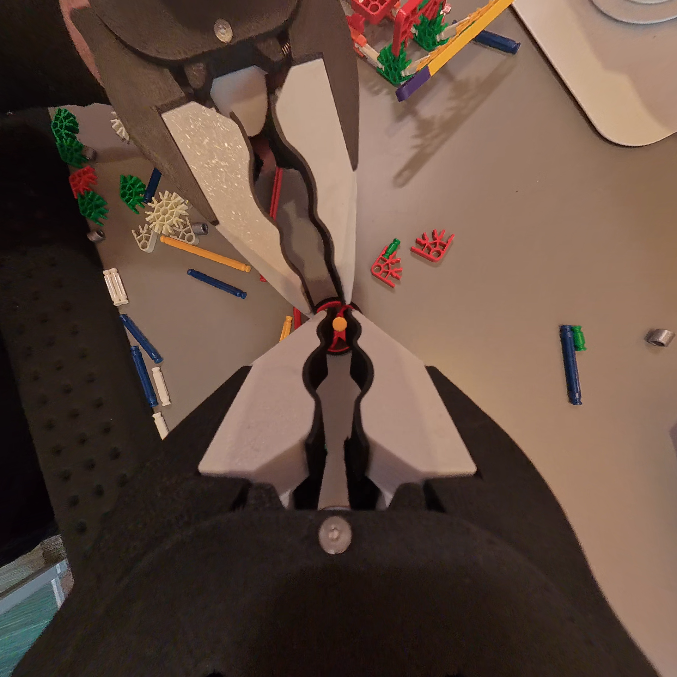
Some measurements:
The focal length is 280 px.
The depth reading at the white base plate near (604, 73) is 0.206 m.
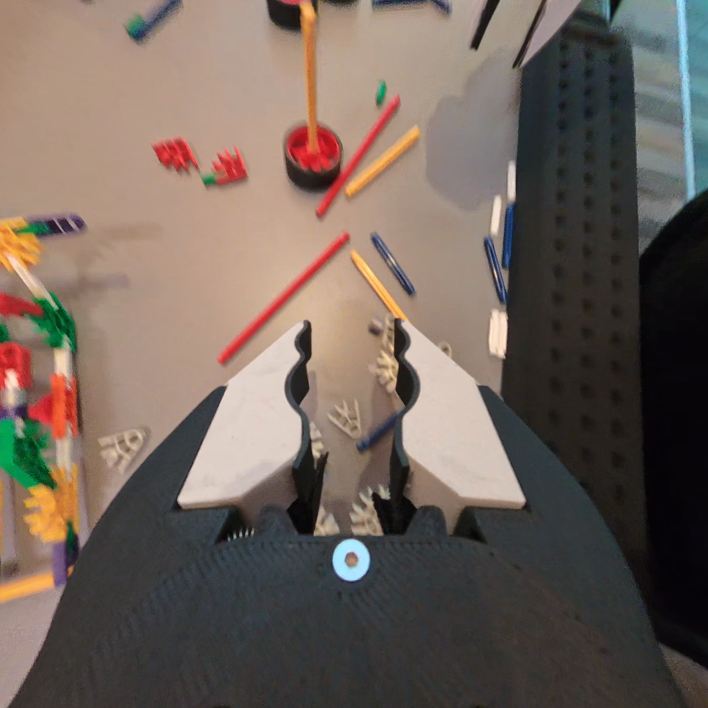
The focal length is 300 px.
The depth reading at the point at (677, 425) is 0.194 m.
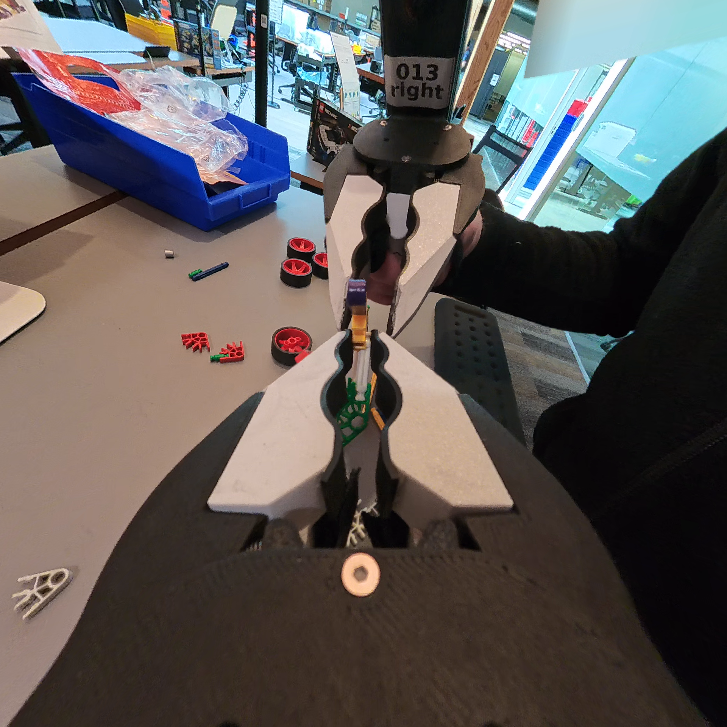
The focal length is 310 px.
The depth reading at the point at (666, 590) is 0.172 m.
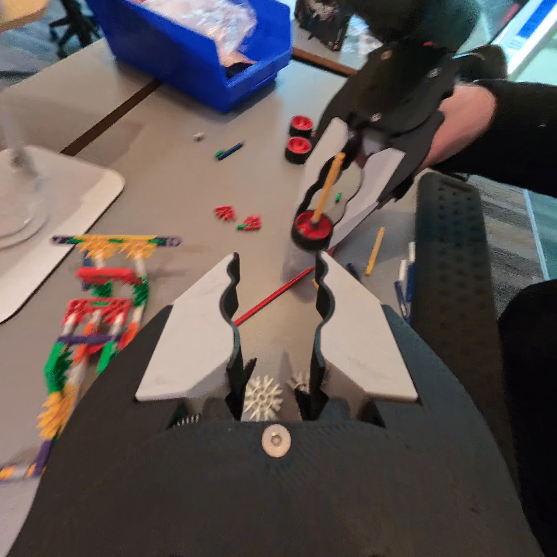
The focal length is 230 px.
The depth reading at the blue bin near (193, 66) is 0.368 m.
